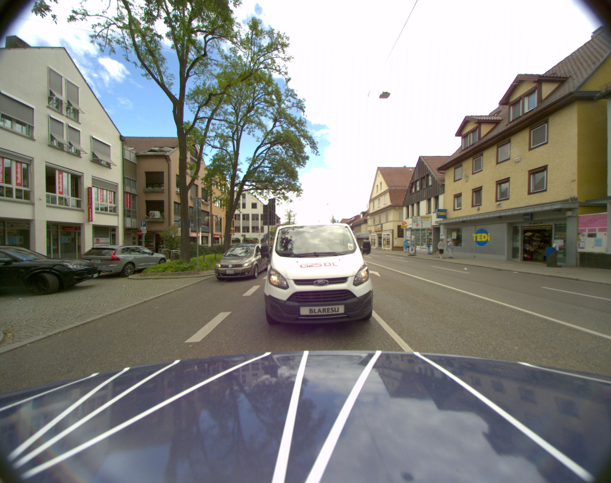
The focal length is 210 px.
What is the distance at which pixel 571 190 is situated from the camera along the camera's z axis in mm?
11144

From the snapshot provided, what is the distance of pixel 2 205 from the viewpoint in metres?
12.6

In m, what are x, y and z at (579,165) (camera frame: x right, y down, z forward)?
(13.88, -3.97, 10.92)

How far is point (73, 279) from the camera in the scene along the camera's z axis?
25.4 ft

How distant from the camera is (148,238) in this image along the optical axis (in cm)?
3283

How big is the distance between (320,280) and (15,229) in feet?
77.1

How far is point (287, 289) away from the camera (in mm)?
3273

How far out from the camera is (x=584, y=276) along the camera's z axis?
9.22 metres

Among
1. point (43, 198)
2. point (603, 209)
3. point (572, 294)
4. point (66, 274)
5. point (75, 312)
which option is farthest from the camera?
point (43, 198)

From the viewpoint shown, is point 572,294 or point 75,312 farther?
point 572,294

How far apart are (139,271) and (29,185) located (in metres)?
10.2

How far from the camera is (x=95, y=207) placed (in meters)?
17.6

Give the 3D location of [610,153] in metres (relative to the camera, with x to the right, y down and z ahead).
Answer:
(13.68, -4.07, 9.66)

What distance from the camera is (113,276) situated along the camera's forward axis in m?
12.0

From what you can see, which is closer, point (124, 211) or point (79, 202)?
point (79, 202)

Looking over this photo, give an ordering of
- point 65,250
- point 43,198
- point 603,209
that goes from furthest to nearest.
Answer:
point 65,250, point 43,198, point 603,209

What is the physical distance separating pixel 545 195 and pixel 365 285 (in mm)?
15974

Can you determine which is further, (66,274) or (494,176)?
(494,176)

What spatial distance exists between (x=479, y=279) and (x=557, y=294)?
2.55 metres

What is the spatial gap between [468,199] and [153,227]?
31837 mm

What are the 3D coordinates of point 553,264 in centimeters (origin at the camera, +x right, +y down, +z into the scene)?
(1296, 106, 1125)

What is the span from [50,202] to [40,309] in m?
14.6

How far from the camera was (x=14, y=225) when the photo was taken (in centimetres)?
1437
